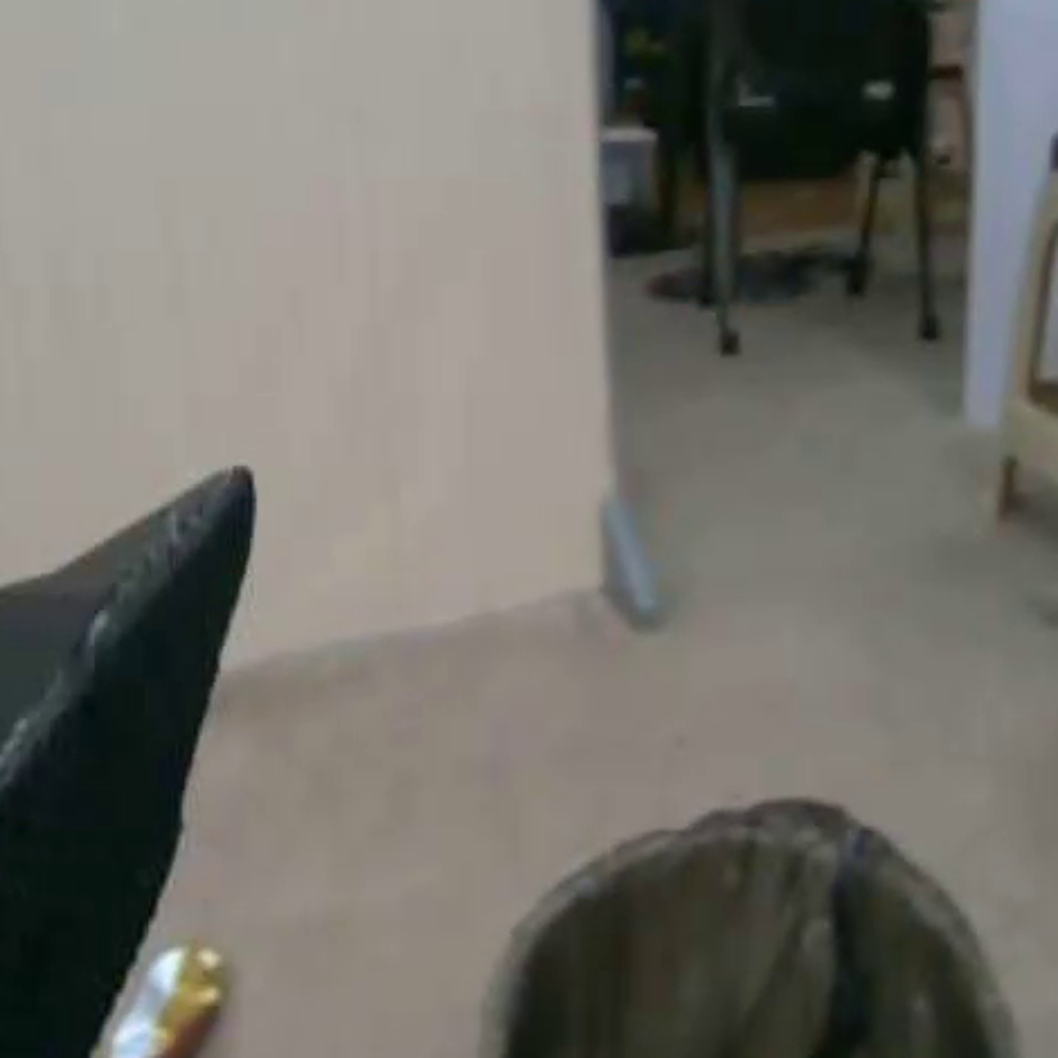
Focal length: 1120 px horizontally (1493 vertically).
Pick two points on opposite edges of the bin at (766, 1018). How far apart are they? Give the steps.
True size ≈ 25.1 cm
Opposite edges: (485, 1018), (1011, 1018)
Apparent size = 1011 − 485 = 526 px
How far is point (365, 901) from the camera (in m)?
1.081
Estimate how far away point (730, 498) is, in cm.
190.9
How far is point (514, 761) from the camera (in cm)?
127.7
